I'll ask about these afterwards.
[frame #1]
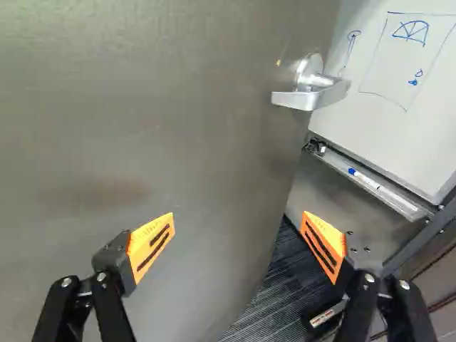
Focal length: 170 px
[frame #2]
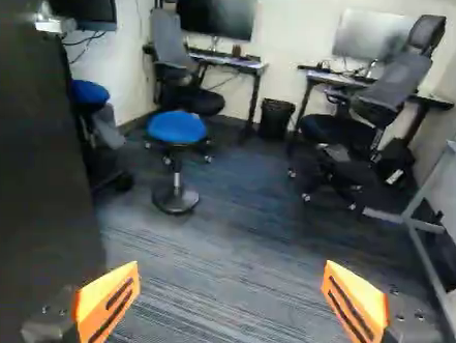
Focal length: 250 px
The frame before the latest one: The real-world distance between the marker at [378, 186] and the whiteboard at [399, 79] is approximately 0.340m.
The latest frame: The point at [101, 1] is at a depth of 1.555m.
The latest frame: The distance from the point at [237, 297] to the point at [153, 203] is 0.822m.
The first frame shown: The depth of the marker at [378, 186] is 0.589m.
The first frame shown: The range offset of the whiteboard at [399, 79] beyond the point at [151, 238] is 0.339m.
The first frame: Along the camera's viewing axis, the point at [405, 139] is 0.500m out.
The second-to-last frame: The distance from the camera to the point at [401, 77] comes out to 0.476m.
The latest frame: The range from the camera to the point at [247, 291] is 1.141m.
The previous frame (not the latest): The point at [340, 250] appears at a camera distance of 0.123m.
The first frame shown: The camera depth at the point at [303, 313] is 0.831m.
